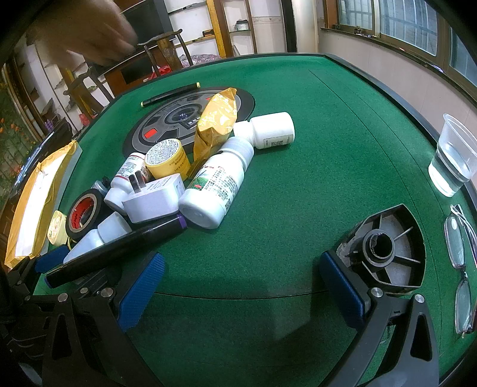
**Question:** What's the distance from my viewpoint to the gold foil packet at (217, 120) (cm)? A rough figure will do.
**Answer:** 13 centimetres.

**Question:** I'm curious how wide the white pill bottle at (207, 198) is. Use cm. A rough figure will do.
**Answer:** 3 centimetres.

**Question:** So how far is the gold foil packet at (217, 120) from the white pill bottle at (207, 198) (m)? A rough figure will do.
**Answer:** 0.06 metres.

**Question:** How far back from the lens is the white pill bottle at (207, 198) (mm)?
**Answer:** 113 millimetres.

